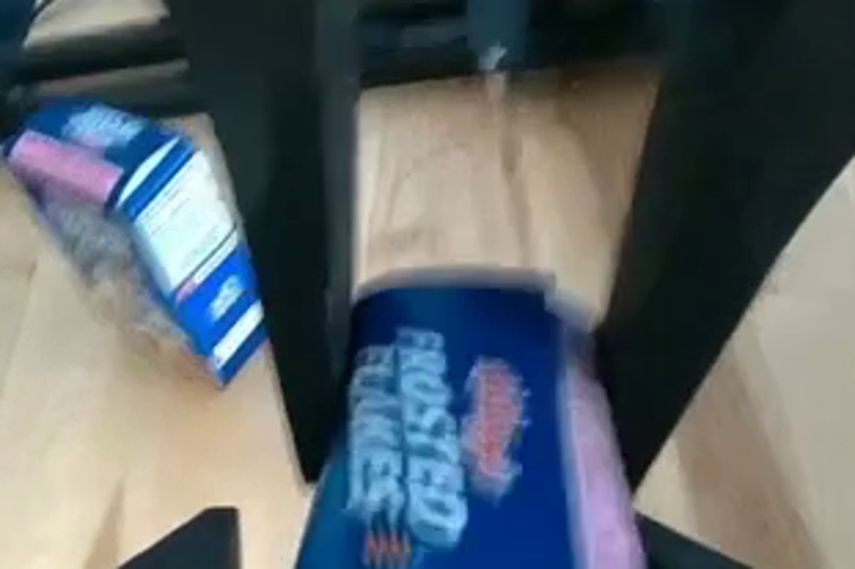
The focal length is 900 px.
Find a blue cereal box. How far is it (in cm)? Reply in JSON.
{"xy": [114, 171], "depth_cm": 32.4}
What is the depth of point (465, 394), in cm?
10.1
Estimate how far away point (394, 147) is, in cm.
48.8
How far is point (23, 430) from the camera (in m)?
0.43
